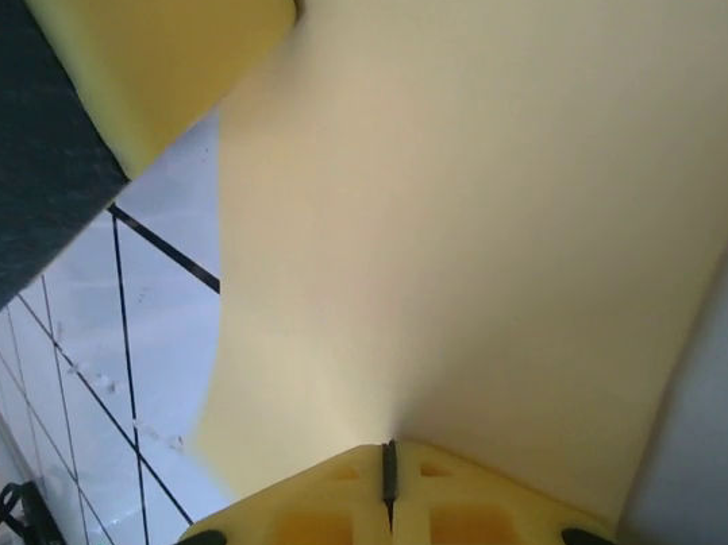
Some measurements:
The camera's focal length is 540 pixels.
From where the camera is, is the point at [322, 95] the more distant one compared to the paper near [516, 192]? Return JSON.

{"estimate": true}

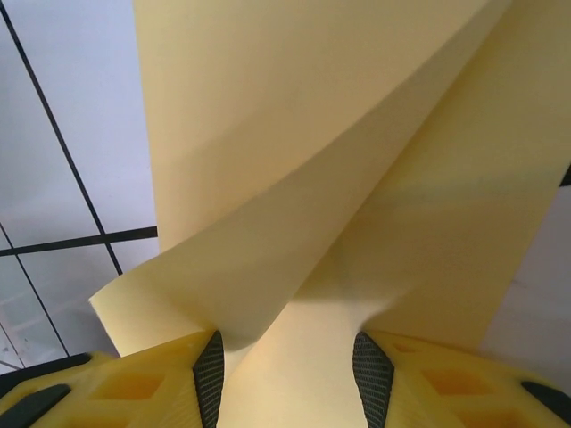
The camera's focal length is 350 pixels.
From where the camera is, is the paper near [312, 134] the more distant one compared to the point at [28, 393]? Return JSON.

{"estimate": false}

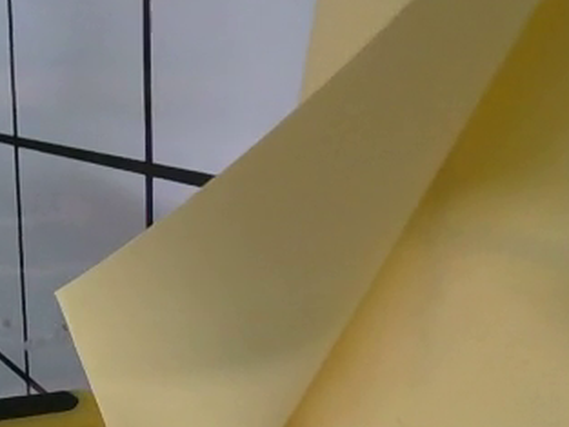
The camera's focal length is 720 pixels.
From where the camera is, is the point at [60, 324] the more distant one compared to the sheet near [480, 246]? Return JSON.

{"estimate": true}

